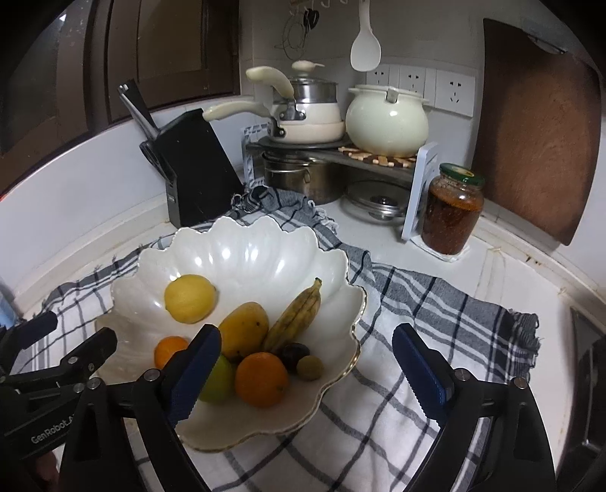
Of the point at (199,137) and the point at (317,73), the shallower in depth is the point at (199,137).
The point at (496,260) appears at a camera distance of 0.353 metres.
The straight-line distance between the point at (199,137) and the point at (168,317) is 0.311 metres.
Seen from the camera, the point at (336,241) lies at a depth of 0.379 metres.
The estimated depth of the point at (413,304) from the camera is 0.278 metres.
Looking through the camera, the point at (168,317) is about 0.253 metres away.
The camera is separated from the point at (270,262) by 0.310 metres.
